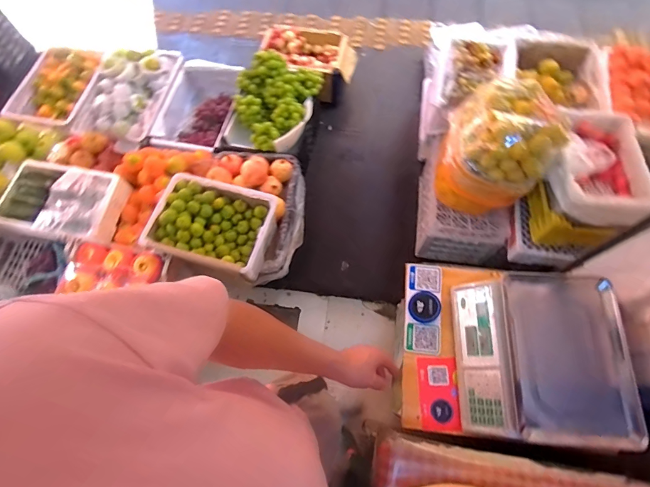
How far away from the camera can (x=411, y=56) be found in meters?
2.106

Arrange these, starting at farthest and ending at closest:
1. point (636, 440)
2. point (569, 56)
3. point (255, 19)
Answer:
point (255, 19) → point (569, 56) → point (636, 440)

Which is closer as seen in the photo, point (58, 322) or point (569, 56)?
point (58, 322)

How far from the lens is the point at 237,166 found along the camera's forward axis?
146.9 centimetres

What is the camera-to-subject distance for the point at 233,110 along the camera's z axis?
1.578 m

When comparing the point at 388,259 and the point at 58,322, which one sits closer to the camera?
the point at 58,322

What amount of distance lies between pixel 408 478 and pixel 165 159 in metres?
1.329

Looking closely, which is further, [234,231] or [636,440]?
[234,231]

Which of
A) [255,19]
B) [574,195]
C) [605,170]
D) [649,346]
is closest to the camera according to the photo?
[649,346]

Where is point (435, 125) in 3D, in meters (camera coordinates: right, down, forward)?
(0.455, -0.485, 1.473)

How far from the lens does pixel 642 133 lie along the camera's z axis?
1293mm

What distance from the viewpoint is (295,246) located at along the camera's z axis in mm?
1421

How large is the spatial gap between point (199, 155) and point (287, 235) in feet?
1.651

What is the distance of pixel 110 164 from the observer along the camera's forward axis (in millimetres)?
1604

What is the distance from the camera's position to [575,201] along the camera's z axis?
1.075 metres

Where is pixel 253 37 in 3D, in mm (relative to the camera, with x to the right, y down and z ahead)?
(-440, -1274, 2217)

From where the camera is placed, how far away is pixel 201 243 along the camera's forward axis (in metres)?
1.209

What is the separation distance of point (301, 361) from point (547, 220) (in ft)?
3.219

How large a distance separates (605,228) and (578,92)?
0.727 meters

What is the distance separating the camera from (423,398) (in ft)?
2.712

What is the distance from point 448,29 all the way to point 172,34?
1746 millimetres

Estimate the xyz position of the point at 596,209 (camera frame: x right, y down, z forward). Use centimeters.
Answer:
(78.9, -9.8, 104.3)

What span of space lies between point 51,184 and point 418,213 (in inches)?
57.42
